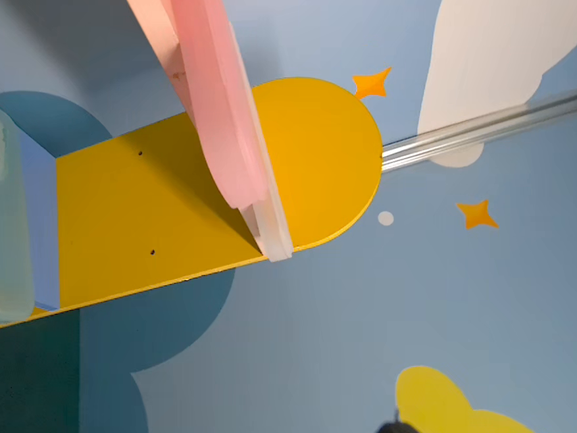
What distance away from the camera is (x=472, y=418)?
0.732m

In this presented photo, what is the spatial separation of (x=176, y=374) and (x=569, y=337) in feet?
1.920

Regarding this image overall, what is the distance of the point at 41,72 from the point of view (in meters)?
0.523

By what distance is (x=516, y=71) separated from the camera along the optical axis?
0.796 m

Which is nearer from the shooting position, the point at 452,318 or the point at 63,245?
the point at 63,245

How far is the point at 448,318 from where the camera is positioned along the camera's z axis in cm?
78.6

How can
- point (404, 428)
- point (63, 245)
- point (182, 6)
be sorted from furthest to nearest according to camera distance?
point (63, 245)
point (182, 6)
point (404, 428)

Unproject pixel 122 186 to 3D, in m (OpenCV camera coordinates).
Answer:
(-0.207, -0.033, 0.521)

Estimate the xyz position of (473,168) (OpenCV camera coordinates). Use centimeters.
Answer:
(30.0, -8.1, 87.9)

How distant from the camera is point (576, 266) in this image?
80.1 centimetres

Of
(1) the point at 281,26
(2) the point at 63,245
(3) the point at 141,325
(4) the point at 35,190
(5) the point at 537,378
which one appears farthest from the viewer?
(3) the point at 141,325

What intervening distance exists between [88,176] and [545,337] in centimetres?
67.8

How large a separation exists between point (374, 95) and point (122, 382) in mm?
632

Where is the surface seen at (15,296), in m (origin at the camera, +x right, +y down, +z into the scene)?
(-0.259, 0.074, 0.376)

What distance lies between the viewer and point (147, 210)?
509mm

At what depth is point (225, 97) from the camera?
0.181 metres

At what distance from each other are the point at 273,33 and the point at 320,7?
0.211ft

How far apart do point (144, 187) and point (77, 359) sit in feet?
1.330

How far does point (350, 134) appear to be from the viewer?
0.508m

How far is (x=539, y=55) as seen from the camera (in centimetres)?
77.8

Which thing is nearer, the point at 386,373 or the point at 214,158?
the point at 214,158

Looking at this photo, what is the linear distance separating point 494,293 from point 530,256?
7.8 cm

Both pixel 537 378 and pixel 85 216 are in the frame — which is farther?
pixel 537 378
